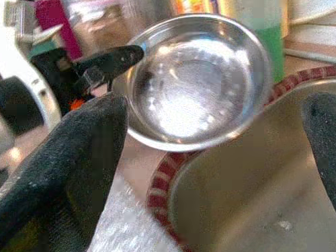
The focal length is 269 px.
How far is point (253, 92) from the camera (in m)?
0.252
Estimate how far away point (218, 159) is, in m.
0.310
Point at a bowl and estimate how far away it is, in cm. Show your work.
Pixel: (196, 86)
Endpoints: (124, 88), (271, 75)
Apparent span = sqrt((271 - 124)**2 + (88 - 75)**2) = 148 px
True span ~ 14.7 cm
Depth = focal length * true span / apparent span = 269 * 14.7 / 148 = 26.7 cm
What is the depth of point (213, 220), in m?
0.327
